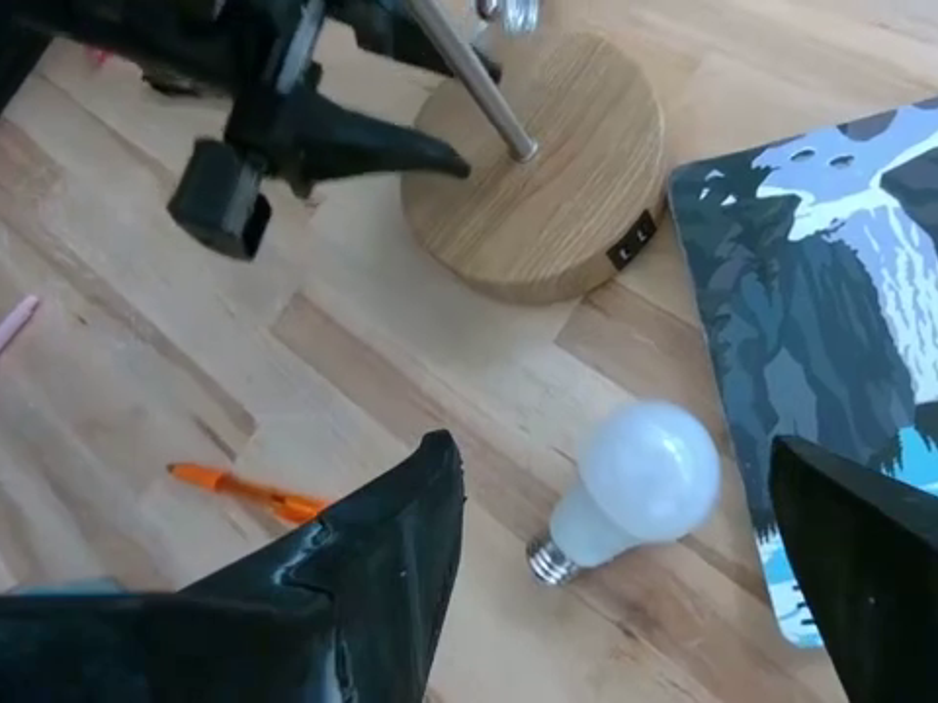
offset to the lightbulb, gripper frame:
Right: 1.9 cm, down: 7.8 cm, forward: 10.6 cm.
